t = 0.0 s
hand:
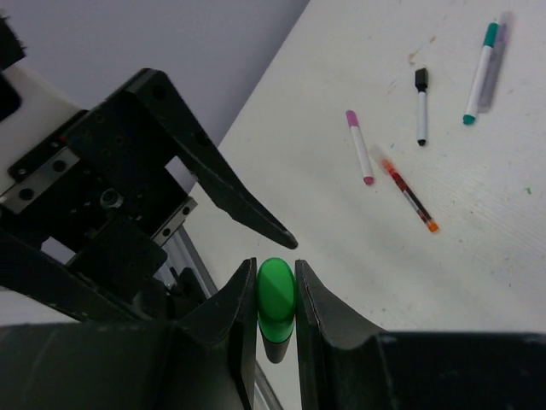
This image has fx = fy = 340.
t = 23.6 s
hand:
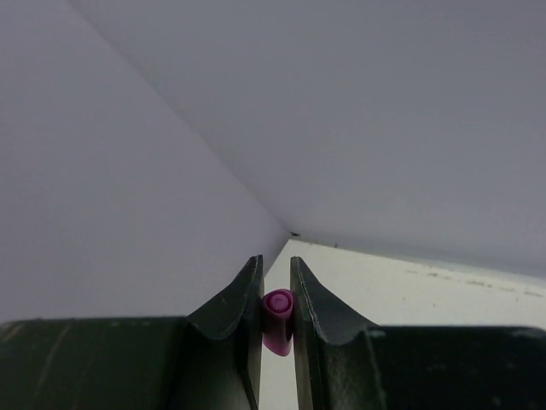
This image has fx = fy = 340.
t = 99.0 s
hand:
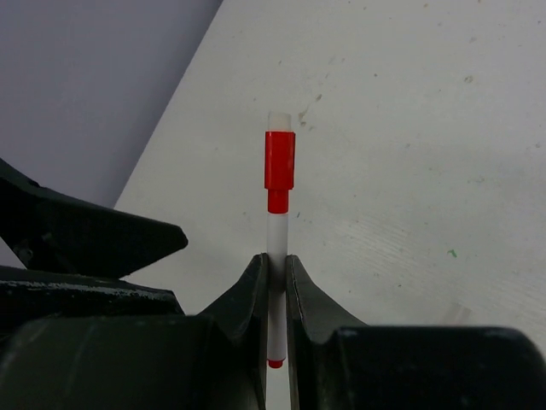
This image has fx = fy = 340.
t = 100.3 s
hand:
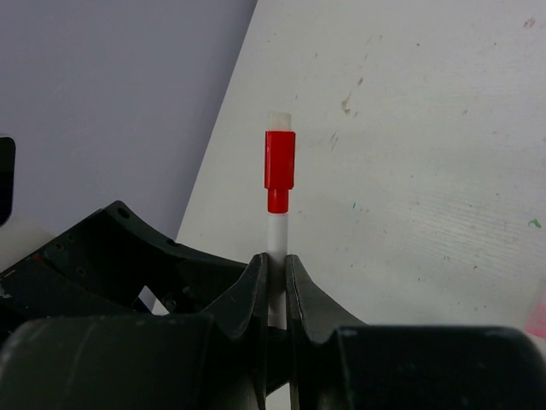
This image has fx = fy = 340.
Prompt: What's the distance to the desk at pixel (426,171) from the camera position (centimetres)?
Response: 31.0 centimeters

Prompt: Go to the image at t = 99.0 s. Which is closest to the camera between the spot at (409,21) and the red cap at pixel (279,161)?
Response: The red cap at pixel (279,161)

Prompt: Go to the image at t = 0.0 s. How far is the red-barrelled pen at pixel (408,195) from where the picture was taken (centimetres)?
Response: 39.1 centimeters

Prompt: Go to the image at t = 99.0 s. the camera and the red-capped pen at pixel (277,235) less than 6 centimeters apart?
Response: Nope

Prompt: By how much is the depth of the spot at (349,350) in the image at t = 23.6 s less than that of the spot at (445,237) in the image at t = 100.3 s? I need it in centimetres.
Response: 24.4 centimeters

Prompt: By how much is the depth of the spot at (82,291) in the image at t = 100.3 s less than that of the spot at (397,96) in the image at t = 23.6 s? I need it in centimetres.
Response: 24.9 centimeters

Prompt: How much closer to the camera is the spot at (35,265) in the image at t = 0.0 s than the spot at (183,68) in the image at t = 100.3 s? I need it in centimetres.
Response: 45.5 centimeters

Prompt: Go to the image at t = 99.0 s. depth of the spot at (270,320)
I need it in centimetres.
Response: 14.5 centimeters

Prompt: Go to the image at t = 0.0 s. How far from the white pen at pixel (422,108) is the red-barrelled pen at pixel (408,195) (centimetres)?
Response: 11.4 centimeters

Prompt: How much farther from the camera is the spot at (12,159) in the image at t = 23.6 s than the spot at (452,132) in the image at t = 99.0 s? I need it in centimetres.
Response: 28.1 centimeters

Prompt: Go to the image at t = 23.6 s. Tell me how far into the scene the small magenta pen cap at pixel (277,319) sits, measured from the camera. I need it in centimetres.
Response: 11.4 centimeters

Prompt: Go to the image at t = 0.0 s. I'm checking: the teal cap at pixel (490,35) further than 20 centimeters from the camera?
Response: Yep

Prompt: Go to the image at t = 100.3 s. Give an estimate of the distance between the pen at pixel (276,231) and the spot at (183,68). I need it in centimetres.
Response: 56.6 centimeters

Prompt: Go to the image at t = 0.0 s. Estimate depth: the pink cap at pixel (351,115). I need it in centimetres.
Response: 48.4 centimeters

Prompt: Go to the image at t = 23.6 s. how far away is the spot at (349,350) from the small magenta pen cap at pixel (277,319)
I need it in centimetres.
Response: 7.7 centimeters

